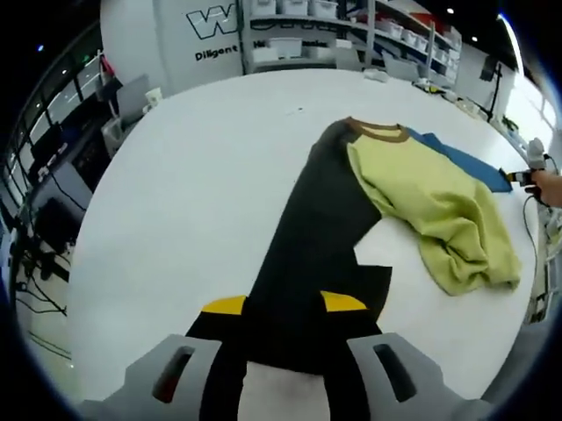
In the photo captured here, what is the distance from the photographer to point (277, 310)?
0.406 feet

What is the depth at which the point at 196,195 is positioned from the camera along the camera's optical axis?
0.212m

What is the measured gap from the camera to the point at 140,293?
0.436ft

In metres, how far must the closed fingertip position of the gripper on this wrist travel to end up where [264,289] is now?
0.018

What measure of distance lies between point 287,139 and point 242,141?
0.072 metres

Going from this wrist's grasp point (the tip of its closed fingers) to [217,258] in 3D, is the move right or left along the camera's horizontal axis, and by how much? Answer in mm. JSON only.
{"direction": "left", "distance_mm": 59}

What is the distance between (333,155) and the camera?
0.230m

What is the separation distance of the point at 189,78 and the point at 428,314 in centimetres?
270.1

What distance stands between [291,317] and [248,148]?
0.769ft

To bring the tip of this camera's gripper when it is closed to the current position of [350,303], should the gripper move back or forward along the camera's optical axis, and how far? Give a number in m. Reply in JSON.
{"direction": "back", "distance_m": 0.036}

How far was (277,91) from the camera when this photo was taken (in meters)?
0.466

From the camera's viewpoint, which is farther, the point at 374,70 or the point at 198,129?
the point at 374,70

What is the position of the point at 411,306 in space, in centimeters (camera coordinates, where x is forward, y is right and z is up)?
(12.0, 11.2, -8.6)

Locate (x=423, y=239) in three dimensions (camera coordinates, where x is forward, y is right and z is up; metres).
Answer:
(0.153, 0.145, -0.030)

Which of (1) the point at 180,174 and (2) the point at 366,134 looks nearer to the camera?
(1) the point at 180,174

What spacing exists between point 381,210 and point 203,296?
0.628 feet

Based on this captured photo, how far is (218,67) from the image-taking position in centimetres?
173.6

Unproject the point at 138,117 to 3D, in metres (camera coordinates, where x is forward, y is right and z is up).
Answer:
(1.349, -1.566, 0.985)

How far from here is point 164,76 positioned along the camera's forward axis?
1365 millimetres

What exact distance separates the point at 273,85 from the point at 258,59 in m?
1.444

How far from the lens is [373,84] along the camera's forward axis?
602 mm

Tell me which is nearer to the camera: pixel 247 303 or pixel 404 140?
pixel 247 303

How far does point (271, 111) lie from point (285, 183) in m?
0.230

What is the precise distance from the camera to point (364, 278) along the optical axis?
0.132 meters

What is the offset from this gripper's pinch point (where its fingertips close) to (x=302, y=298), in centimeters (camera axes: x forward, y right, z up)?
(0.4, 1.6, -1.6)

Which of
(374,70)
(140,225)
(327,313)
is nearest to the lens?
(327,313)

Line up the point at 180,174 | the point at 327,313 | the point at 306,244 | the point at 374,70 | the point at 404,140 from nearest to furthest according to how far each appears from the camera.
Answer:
the point at 327,313
the point at 306,244
the point at 180,174
the point at 404,140
the point at 374,70
